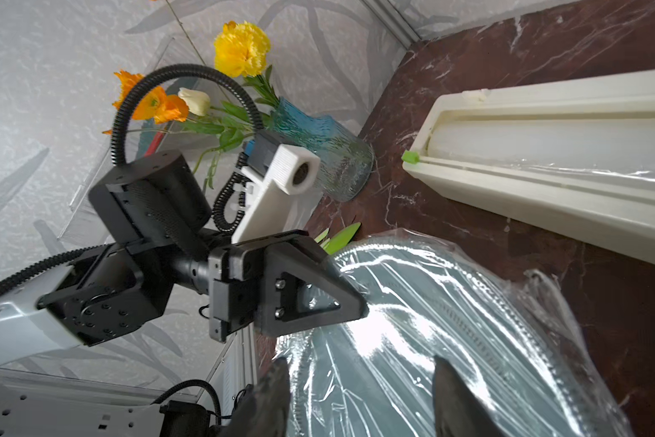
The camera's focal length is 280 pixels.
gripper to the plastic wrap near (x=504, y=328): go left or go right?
Right
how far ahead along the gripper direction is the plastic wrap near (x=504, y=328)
Around 2.9 cm
